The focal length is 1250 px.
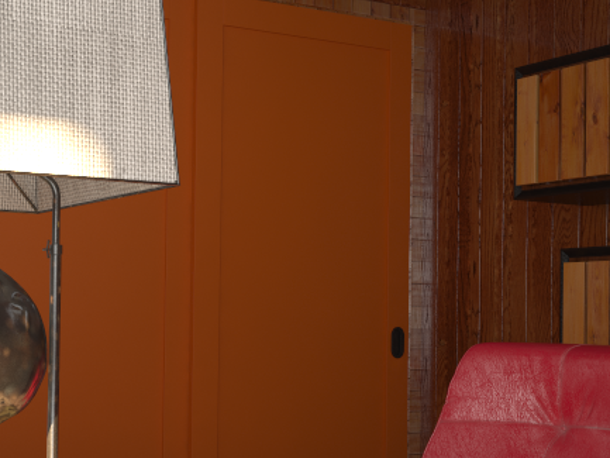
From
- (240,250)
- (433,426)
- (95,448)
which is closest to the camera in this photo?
(95,448)

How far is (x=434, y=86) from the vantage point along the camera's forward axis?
4.53 metres

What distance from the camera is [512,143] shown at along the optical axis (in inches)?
164

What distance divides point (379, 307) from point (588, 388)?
214 cm

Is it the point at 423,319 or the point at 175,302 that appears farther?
the point at 423,319

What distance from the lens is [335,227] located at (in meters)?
4.37

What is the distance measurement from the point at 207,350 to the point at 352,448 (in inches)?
26.7

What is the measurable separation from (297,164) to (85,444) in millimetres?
1195

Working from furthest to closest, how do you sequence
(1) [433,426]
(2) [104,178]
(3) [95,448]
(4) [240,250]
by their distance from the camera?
1. (1) [433,426]
2. (4) [240,250]
3. (3) [95,448]
4. (2) [104,178]

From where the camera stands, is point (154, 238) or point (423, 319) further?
point (423, 319)

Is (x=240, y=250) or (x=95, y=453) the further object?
(x=240, y=250)

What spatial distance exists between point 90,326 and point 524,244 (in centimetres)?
142

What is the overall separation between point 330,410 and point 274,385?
0.81 feet

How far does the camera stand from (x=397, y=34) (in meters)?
4.54

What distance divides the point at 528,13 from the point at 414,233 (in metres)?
0.89

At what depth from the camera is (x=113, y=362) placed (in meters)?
3.93

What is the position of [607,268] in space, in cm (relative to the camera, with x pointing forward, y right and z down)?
(332, 80, 11)

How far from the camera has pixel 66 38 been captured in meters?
0.92

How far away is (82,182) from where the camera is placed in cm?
111

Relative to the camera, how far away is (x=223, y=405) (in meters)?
4.10

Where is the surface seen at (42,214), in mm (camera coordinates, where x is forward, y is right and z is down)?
(3844, -806, -42)

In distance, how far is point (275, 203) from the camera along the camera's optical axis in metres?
4.25

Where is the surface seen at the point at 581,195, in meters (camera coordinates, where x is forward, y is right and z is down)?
(3.52, 0.77, -0.09)
